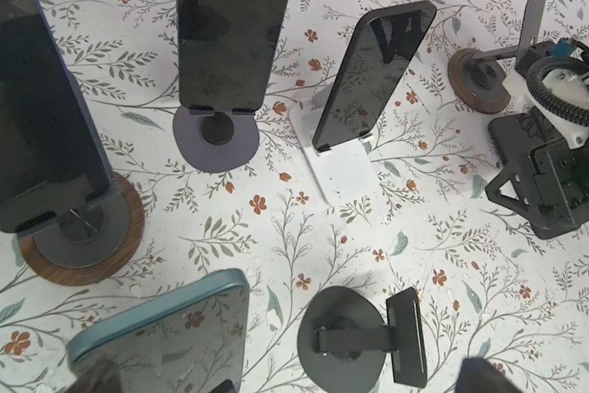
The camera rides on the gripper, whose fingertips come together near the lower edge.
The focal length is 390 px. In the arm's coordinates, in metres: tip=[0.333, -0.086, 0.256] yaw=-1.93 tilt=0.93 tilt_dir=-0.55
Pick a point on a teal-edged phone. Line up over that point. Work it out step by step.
Teal-edged phone: pixel (181, 344)
Going straight down, the gripper lands at: (227, 368)
Error right in the image ≈ -0.027 m
Error up in the image ≈ 0.010 m
Image right, in the arm's axes = (cos(yaw), sin(yaw)) = (cos(-1.93), sin(-1.93)) = (-0.352, -0.936)
Image up, in the arm's axes = (-sin(yaw), cos(yaw)) = (0.936, -0.352)
Move = error right × image right + error up × image up = -0.027 × (-0.352, -0.936) + 0.010 × (0.936, -0.352) = (0.019, 0.022) m
New position = tip + move = (0.333, -0.086) + (0.019, 0.022) = (0.352, -0.064) m
Length of the move = √(0.019² + 0.022²) = 0.029 m
Already lined up (within 0.02 m)? 0.029 ≥ 0.02, so no
